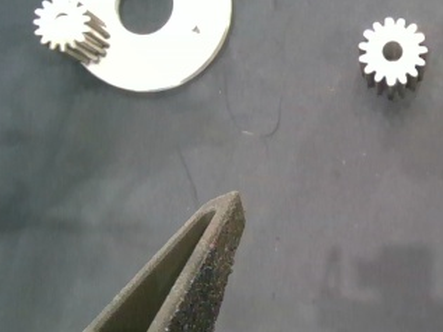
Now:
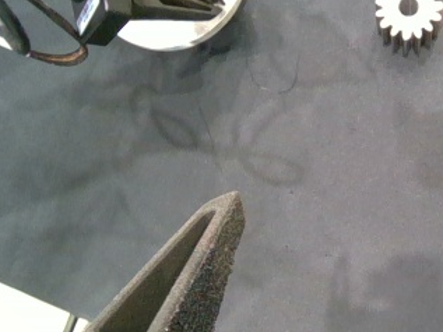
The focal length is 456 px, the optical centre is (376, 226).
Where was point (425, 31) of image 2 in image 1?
[410, 76]
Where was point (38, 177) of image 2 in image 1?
[13, 224]
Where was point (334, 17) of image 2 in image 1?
[317, 57]
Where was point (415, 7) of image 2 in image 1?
[399, 52]
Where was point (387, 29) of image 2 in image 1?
[371, 75]
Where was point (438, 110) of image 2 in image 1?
[424, 154]
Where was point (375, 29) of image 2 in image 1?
[359, 75]
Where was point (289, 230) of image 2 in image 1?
[275, 277]
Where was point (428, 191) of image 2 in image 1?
[415, 237]
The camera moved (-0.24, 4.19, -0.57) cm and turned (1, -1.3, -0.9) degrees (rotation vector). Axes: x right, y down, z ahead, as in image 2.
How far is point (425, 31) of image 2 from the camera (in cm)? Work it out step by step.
In image 1: (410, 76)
Lens distortion: small
Without the rotation = (410, 76) rotated by (-1, 1.3, 0.9) degrees = (422, 85)
Disparity in y = 85 - 31 = 54 px
Pixels from centre = 85 - 226 = -141 px
Depth = (focal length · move down - pixels from centre · move ahead) / disparity = (456 · 4.19 - (-141) · (-0.57)) / 54 = (1910.64 - 80.37) / 54 = 1830.27 / 54 = 33.9 cm
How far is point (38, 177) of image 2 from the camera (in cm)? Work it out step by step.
In image 1: (13, 224)
Lens distortion: too large to triangulate
Depth ≈ 38.1 cm
